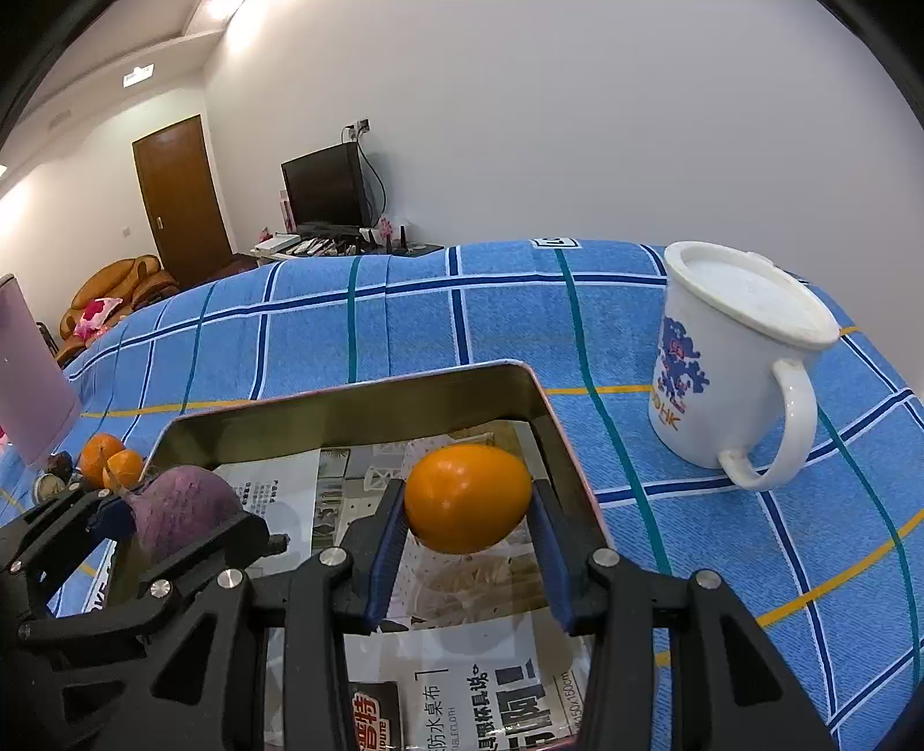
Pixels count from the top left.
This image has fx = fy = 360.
In the picture, would the orange seen at (468,497) be moved right or left to get to the purple fruit seen at (185,511)?
Answer:
left
The location of the white lidded mug seen at (733,358): how do I move the orange seen at (468,497) there, using the camera's left/right, up/down and forward/back? [centimeters]
Answer:
right by 10.8 centimeters, up by 4.4 centimeters, forward by 1.7 centimeters
Considering the gripper fingers open to 2 centimeters, is the orange seen at (468,497) too wide to fit between them?
Answer:
yes
